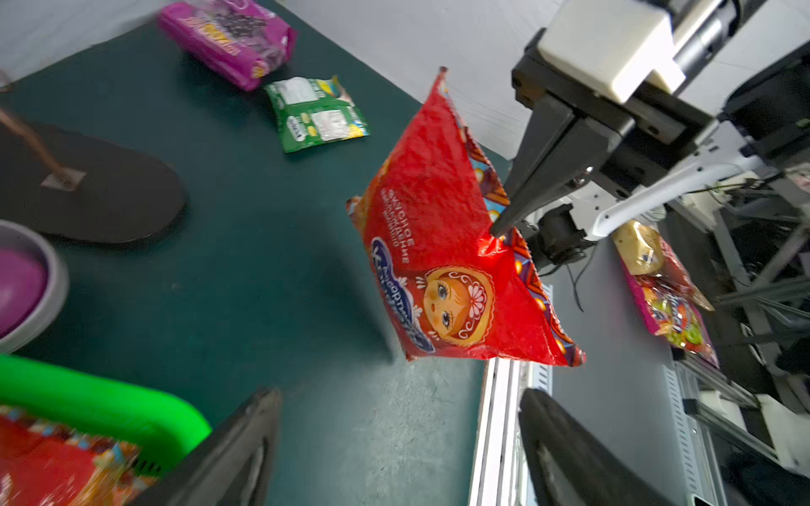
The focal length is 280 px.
How much reach is still needed along the approach axis to get level with the red candy bag seen at (462, 290)? (in mm) Leave out the unit.
=> 132
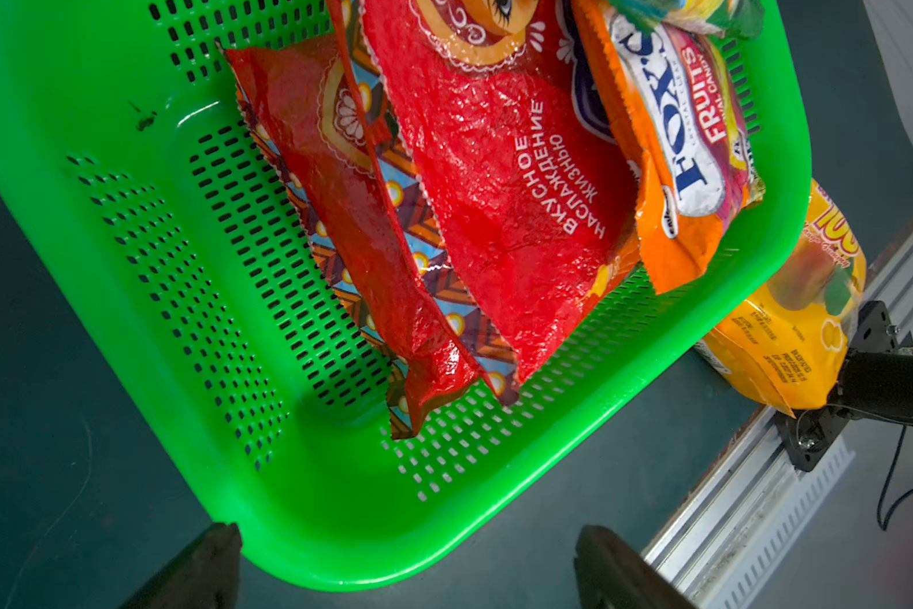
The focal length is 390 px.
How much reach is still needed along the approach axis to get level with the yellow bag seen at (775, 348)? (in mm) Leave out the unit.
=> 182
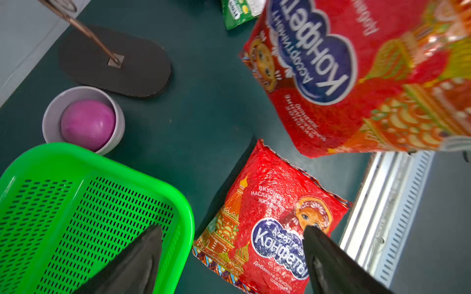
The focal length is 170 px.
How much reach is still needed along the approach axis to get level with the red candy bag seen at (249, 244)? (in mm) Leave out the unit.
=> 118
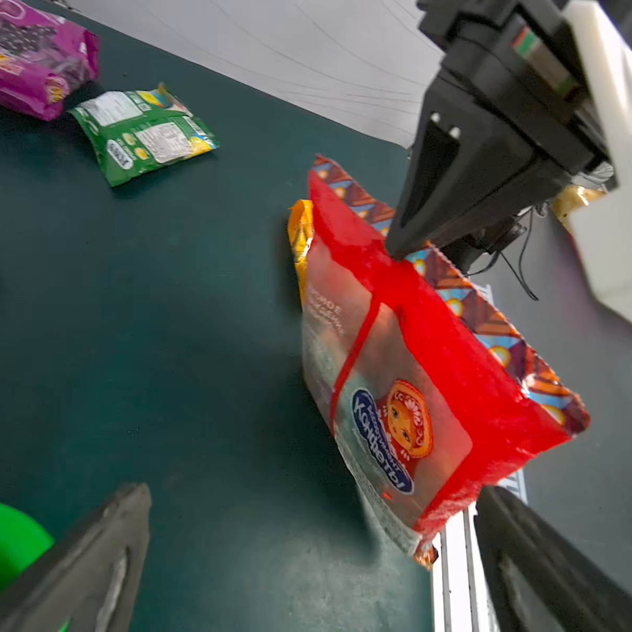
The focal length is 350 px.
How much reach is still needed along the approach axis to get level with the red candy bag seen at (443, 402)? (in mm) Leave out the unit.
=> 89
